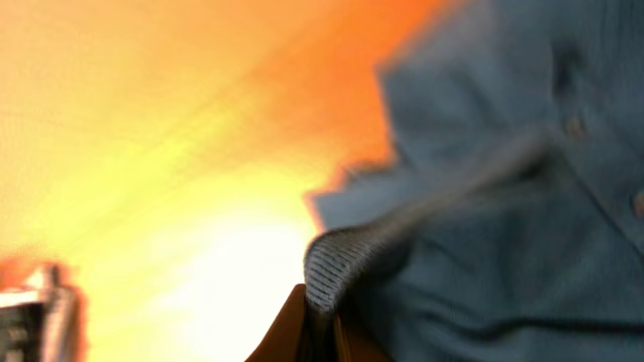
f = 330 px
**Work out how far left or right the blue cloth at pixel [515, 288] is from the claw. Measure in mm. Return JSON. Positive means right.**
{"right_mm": 142}

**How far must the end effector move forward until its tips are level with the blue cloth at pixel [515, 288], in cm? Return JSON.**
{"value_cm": 11.0}

